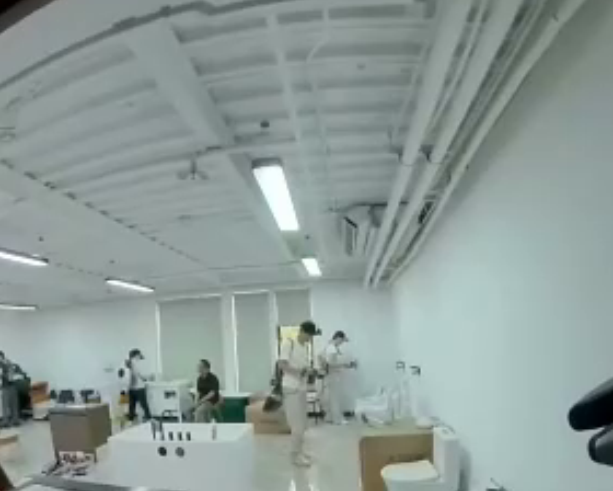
Measured in 3D, the distance from the point at x=469, y=316 to the point at x=384, y=178 is 5 ft.
The photo places the point at x=239, y=340 at a depth of 15 ft.
Looking through the camera, the point at x=515, y=430 is about 5 ft away.
The point at x=257, y=318 sits 15 ft from the camera.
The distance of the point at x=257, y=318 from the point at x=272, y=93 is about 11 ft.
